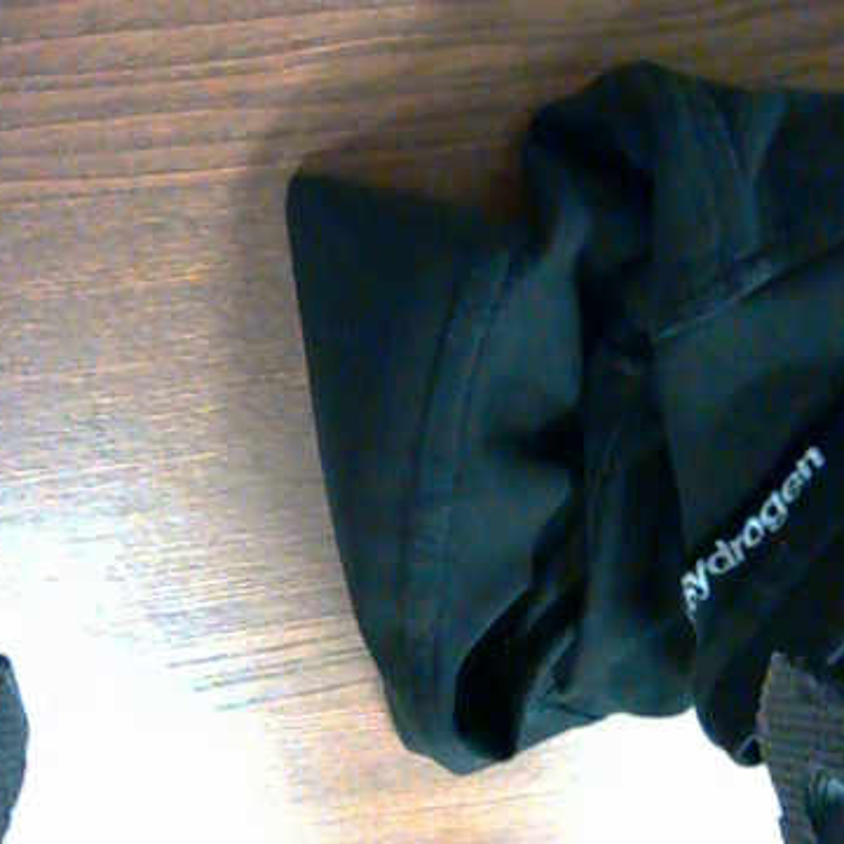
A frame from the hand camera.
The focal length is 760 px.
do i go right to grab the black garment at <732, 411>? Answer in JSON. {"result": true}
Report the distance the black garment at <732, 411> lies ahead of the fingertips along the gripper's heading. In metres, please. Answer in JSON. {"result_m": 0.084}
